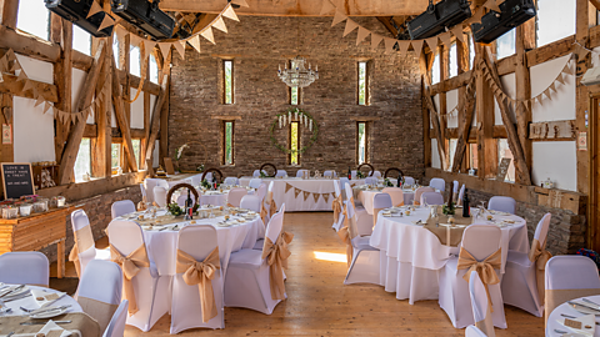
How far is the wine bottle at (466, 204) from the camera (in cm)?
453.1
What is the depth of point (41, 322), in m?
1.89
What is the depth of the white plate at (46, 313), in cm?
197.1
